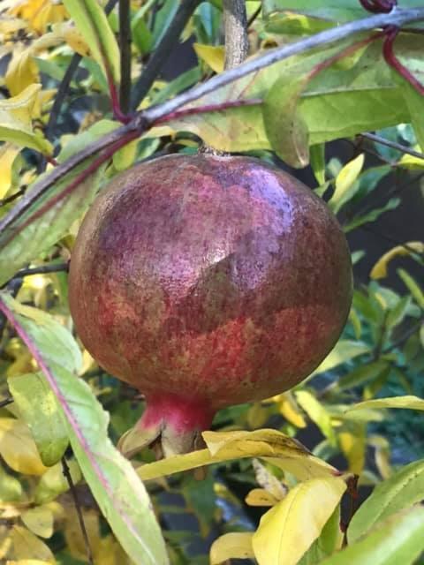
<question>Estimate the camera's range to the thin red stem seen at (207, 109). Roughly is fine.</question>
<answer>30cm.</answer>
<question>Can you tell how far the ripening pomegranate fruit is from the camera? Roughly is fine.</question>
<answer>33cm.</answer>
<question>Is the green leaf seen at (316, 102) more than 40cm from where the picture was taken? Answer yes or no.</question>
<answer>No.</answer>
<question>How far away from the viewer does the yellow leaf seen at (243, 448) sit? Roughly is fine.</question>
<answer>33cm.</answer>
